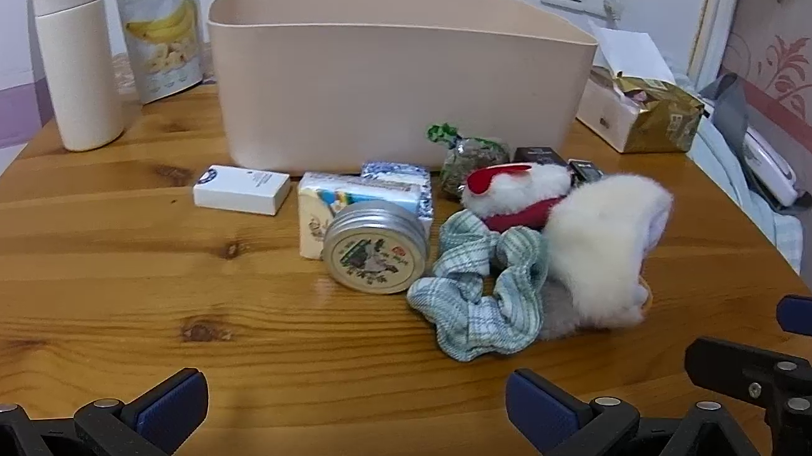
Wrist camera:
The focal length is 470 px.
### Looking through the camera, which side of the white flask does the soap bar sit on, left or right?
right

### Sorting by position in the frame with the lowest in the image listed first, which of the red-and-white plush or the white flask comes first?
the red-and-white plush

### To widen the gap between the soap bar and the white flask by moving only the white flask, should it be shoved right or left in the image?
left

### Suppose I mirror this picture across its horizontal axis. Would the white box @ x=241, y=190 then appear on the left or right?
left

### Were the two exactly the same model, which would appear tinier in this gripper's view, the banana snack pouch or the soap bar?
the banana snack pouch

